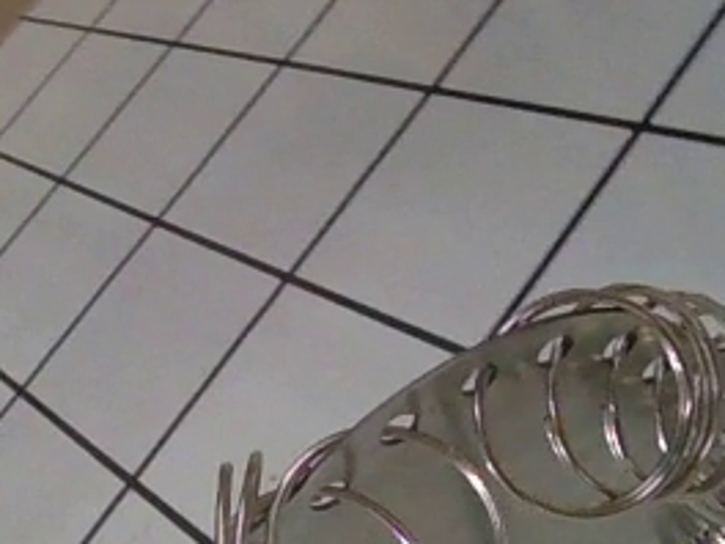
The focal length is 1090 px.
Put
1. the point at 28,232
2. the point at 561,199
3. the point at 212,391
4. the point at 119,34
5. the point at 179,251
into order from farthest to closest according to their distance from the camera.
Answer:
the point at 119,34 → the point at 28,232 → the point at 179,251 → the point at 212,391 → the point at 561,199

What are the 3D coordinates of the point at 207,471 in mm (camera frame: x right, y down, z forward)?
(-56, 72, 390)

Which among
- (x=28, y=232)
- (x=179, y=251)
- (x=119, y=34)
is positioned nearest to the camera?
(x=179, y=251)

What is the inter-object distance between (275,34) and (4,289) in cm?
19.0

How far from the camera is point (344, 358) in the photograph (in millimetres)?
390

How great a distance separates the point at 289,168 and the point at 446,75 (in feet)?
0.252

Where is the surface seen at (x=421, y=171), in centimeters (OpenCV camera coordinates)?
(2.2, -3.9, 43.0)

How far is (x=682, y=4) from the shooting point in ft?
1.362

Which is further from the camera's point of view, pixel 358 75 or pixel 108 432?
pixel 358 75

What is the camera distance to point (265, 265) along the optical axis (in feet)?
1.459

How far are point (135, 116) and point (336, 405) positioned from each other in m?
0.256

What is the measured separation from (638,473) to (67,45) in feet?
2.002

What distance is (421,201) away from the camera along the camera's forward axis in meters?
0.420

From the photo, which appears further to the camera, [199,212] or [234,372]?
[199,212]

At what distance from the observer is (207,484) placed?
386mm

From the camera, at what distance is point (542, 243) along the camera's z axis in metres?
0.378

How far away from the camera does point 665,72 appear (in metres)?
0.399

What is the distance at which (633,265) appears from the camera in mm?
355

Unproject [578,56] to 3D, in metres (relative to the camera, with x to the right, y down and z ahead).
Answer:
(0.080, -0.082, 0.427)

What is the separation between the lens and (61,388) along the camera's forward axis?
46.2cm

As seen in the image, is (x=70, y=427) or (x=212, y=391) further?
(x=70, y=427)

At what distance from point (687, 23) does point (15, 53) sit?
465mm

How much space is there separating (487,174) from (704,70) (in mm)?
81
